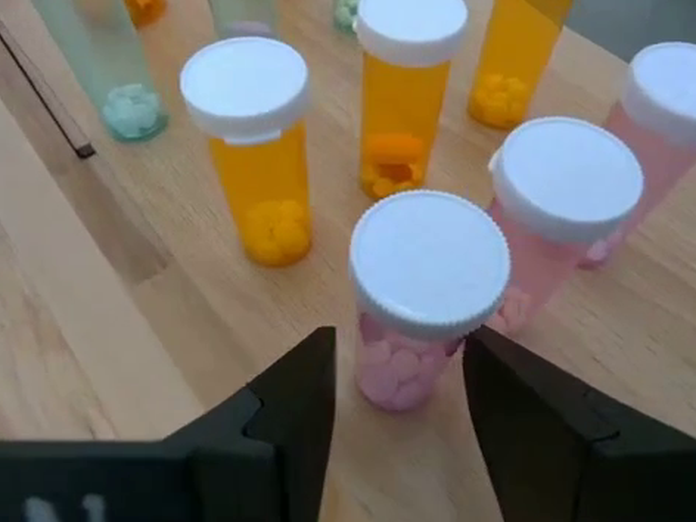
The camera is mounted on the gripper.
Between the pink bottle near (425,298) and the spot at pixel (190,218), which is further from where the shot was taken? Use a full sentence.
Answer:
Seen from the camera, of the spot at pixel (190,218) and the pink bottle near (425,298) the further one is the spot at pixel (190,218).
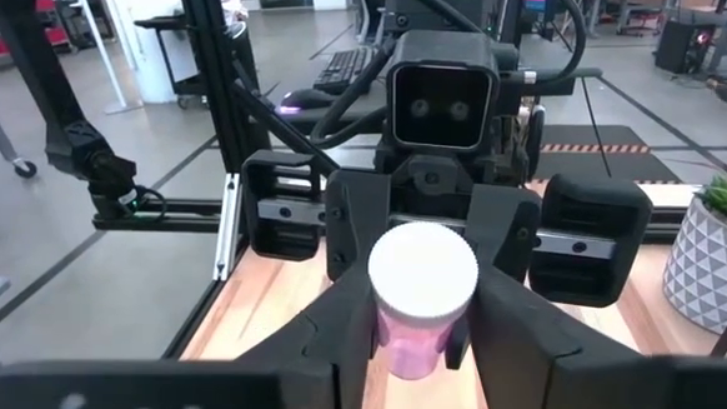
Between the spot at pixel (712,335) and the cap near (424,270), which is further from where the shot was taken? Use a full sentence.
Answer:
Seen from the camera, of the cap near (424,270) and the spot at pixel (712,335) the further one is the spot at pixel (712,335).
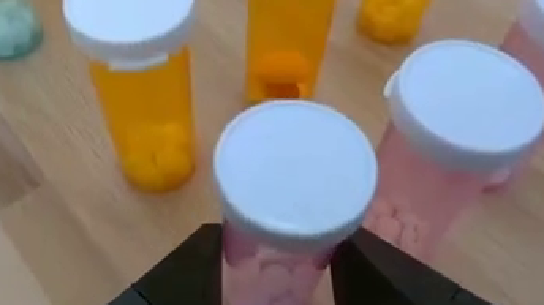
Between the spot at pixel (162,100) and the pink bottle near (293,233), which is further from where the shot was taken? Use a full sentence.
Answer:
Seen from the camera, of the pink bottle near (293,233) and the spot at pixel (162,100) the further one is the spot at pixel (162,100).
